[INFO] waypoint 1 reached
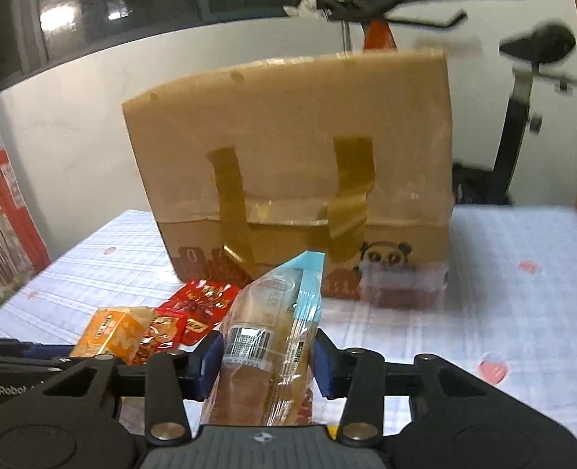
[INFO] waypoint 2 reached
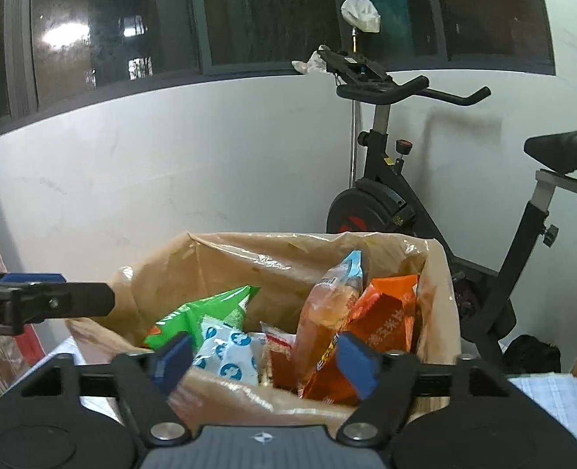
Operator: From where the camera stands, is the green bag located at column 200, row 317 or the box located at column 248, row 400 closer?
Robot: the box
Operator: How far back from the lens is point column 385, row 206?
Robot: 1.185 m
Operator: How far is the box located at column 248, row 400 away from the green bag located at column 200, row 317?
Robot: 0.146 m
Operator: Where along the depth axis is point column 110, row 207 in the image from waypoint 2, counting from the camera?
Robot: 1.039 m
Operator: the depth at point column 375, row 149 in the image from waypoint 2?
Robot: 1.178 m
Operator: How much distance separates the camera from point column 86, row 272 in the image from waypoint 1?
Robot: 0.459 m
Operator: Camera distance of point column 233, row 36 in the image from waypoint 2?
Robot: 1.309 m
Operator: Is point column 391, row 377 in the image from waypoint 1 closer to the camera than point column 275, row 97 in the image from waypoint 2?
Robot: yes
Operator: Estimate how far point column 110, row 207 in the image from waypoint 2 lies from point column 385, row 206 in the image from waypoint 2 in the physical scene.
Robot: 1.001 m
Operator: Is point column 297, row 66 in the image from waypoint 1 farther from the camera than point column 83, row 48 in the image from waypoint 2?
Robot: no
